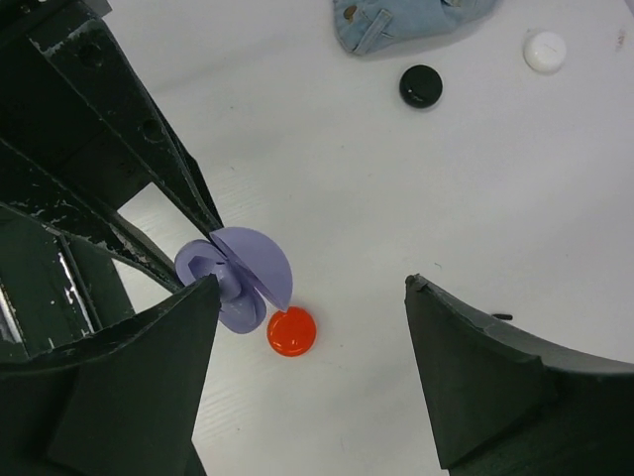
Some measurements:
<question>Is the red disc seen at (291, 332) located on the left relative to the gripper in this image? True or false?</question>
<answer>True.</answer>
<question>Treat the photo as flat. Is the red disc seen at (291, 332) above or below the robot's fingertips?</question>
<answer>Below.</answer>
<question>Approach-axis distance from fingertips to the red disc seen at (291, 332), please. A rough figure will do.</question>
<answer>9 centimetres.</answer>
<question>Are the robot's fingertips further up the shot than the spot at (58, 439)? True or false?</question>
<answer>True.</answer>
